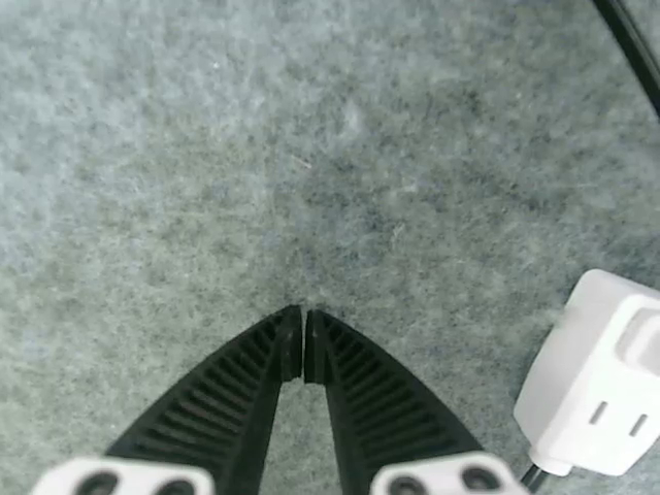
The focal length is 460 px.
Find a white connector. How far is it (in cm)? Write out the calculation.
Location: (588, 406)
Opposite edges: (587, 272), (587, 468)
Span in the image = 468 - 272 = 196 px
Real span ≈ 5.1 cm
Distance = focal length · real span / span in the image = 460 · 5.1 / 196 = 12.0 cm
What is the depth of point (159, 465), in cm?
7.4
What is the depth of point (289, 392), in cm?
13.3
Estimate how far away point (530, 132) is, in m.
0.115
